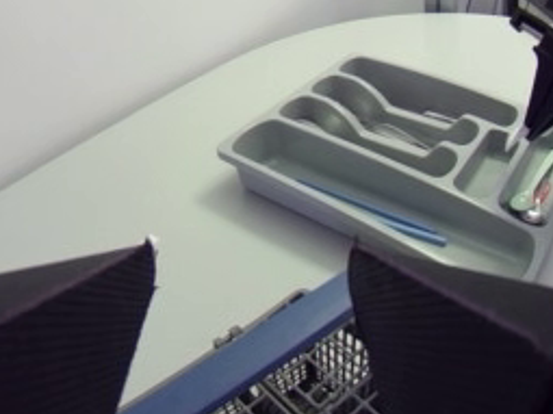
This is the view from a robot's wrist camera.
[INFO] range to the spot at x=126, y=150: 67.2 centimetres.
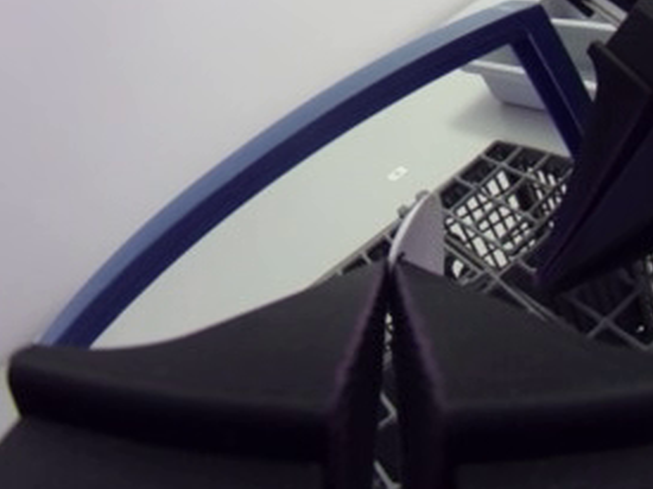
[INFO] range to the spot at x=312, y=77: 74.5 centimetres.
